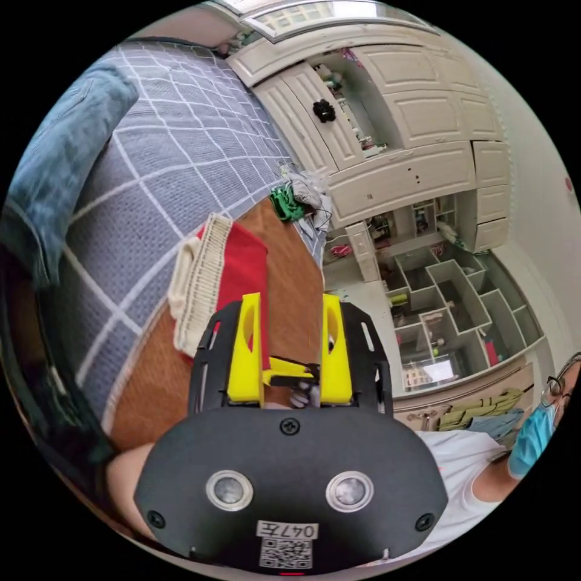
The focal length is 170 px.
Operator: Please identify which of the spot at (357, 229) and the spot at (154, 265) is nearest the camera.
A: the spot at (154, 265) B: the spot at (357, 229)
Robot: A
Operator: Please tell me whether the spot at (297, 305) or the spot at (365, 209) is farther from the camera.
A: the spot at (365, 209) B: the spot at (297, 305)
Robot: A
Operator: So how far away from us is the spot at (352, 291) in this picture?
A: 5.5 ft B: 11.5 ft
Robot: B
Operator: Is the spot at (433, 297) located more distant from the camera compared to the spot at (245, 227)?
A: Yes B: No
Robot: A
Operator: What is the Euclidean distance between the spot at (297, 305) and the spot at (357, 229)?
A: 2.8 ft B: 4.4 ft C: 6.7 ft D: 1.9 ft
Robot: C
